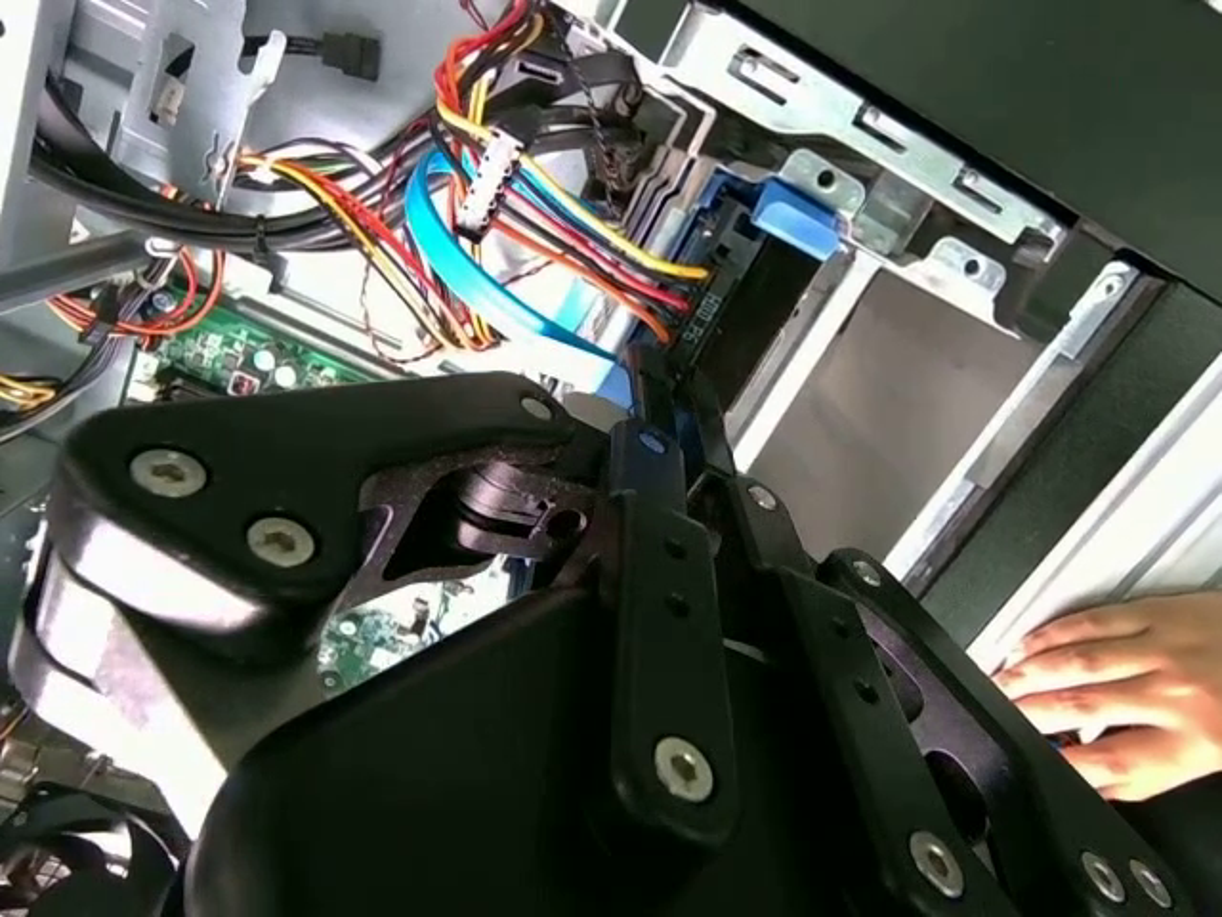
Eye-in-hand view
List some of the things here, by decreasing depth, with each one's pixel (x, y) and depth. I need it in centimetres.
1. green circuit board: [359, 644], 35.8 cm
2. green circuit board: [231, 354], 29.7 cm
3. black cable connector: [358, 56], 26.7 cm
4. black cable connector: [107, 310], 25.2 cm
5. blue ribbon cable: [459, 272], 15.1 cm
6. white power connector: [499, 163], 13.7 cm

